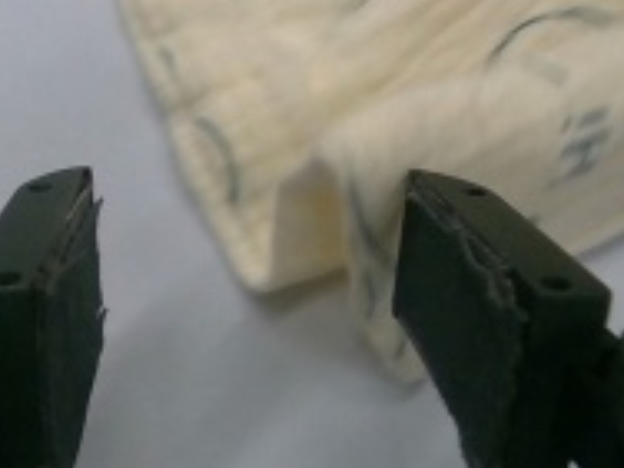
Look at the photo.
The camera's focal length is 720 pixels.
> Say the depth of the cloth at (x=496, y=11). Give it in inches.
6.9 inches
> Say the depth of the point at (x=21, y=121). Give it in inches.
5.8 inches
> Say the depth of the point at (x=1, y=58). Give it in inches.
6.1 inches
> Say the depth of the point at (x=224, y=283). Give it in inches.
5.4 inches
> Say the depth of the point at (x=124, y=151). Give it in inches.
5.8 inches
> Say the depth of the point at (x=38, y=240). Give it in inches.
3.3 inches
